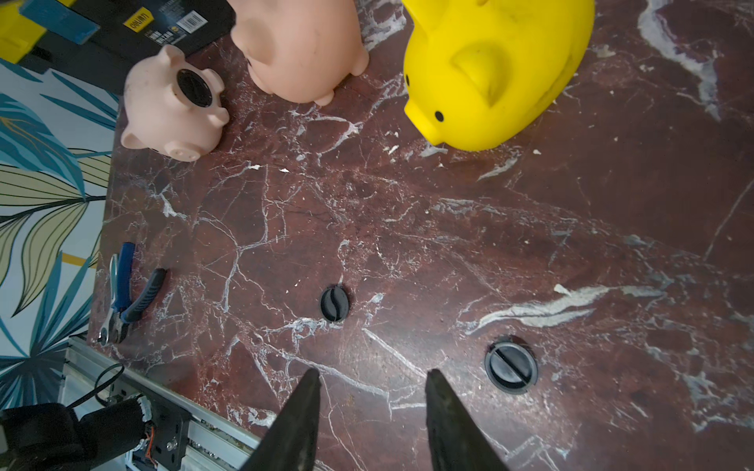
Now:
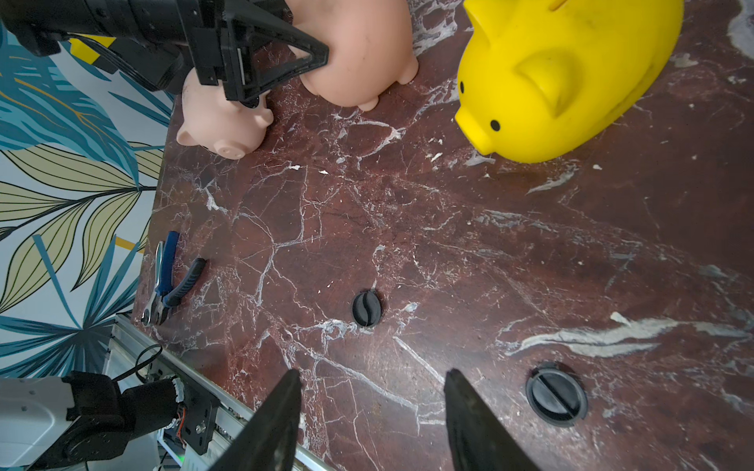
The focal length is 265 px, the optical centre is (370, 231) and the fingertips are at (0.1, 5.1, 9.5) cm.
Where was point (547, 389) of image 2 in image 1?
[503, 362]
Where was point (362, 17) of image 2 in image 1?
[310, 11]
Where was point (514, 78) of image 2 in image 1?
[451, 70]
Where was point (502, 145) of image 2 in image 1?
[448, 135]
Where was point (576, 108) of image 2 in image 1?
[508, 97]
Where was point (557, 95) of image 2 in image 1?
[488, 85]
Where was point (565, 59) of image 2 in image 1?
[492, 51]
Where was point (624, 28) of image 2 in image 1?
[544, 22]
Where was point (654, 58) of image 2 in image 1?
[572, 49]
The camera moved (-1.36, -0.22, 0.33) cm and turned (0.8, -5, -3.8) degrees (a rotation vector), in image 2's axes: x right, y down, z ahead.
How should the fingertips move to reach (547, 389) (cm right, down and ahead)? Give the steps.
Match in image 1: (503, 362)
Lens distortion: small
With the camera's turn undone = (503, 362) rotated by (-0.8, 5, 3.8) degrees = (525, 383)
Parallax in x = 525 - 547 = -22 px
Pixels from centre = 525 - 370 = 155 px
Depth = (focal length * move right - pixels from centre * move ahead) / parallax = (265 * (-1.36) - 155 * 0.33) / (-22) = (-360.4 - 51.15) / (-22) = -411.55 / (-22) = 18.7 cm
Right of the camera: about 12.5 cm
Down from the camera: about 10.4 cm
From the fingertips = (right, down, depth) - fingertips = (12.5, 10.4, 18.7) - (0.1, 5.1, 9.5) = (12.4, 5.3, 9.2) cm
If I closed now, would that point be between the fingertips? no
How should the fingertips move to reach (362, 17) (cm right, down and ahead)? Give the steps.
Match in image 1: (310, 11)
Lens distortion: small, but non-square pixels can throw off triangulation
Estimated depth: about 21.7 cm
Right of the camera: about -0.6 cm
Down from the camera: about -16.4 cm
From the fingertips = (right, down, depth) - fingertips = (-0.6, -16.4, 21.7) - (0.1, 5.1, 9.5) = (-0.7, -21.5, 12.2) cm
If I closed now, would that point be between the fingertips? no
